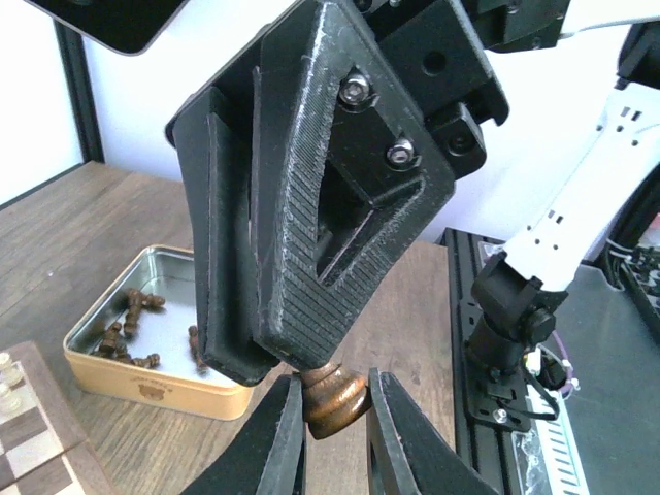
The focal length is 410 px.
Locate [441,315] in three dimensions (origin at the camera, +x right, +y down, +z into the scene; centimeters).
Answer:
(15.4, 9.2, 57.9)

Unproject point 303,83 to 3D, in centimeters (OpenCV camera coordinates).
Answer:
(-0.6, -3.6, 8.6)

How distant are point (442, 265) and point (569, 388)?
0.857 feet

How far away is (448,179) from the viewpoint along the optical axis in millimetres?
119

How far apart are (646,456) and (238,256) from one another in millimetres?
552

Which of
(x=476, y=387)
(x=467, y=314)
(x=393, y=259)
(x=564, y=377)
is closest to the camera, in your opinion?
(x=393, y=259)

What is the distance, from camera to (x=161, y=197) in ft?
2.355

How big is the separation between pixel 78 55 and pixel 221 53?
268 mm

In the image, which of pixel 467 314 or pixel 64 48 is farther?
pixel 64 48

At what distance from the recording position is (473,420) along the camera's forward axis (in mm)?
440

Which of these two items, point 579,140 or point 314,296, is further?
point 579,140

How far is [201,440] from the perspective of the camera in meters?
0.384

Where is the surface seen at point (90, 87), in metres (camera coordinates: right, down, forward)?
(-0.461, -0.309, 0.754)

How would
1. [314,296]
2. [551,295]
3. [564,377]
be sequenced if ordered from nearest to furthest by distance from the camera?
[314,296], [551,295], [564,377]

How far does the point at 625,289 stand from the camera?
2.287ft

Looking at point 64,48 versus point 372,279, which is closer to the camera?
point 372,279

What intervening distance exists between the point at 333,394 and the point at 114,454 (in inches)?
14.86

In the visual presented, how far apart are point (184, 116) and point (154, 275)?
46.7cm

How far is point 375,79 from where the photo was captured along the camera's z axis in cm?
10.2

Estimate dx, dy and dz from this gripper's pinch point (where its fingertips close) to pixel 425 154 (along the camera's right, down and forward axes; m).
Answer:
(0.025, -0.062, 0.017)

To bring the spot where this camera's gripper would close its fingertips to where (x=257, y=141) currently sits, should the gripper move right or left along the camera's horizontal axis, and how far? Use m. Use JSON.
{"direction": "left", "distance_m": 0.017}

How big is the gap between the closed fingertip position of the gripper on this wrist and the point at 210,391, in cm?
31.8

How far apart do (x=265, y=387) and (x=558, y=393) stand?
1.151 ft

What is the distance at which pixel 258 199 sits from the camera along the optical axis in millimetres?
82

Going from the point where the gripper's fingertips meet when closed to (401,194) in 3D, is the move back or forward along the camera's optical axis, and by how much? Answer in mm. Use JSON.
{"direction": "forward", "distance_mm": 18}

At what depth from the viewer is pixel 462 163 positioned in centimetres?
12.4

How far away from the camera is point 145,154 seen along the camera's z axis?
0.816 metres
